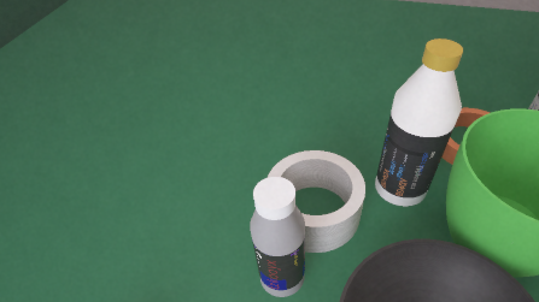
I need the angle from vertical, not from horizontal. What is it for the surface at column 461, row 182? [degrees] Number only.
2
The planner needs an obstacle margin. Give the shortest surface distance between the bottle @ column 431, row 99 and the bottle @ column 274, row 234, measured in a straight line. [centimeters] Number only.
13
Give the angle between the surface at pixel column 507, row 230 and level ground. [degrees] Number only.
88
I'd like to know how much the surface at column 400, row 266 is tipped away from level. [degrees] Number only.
53
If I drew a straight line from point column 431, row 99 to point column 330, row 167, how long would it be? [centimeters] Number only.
13
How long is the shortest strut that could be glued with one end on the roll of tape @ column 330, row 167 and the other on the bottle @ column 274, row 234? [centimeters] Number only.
1
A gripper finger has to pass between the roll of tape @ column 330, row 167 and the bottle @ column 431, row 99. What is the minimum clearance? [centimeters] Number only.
3
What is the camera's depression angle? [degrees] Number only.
44
